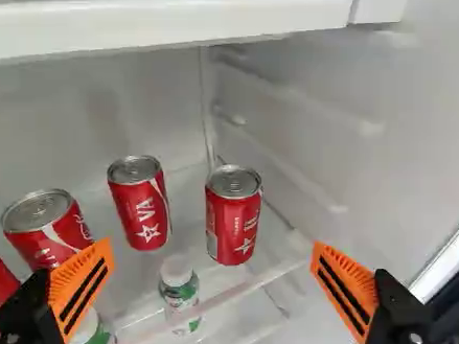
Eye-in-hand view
I'd like to know the width of the red can near (135,176).

about 52 millimetres

What's your best estimate of how long the red can near (135,176) is?

about 109 millimetres

Depth-wise, which is further back, the red can near (135,176) or the fridge?

the red can

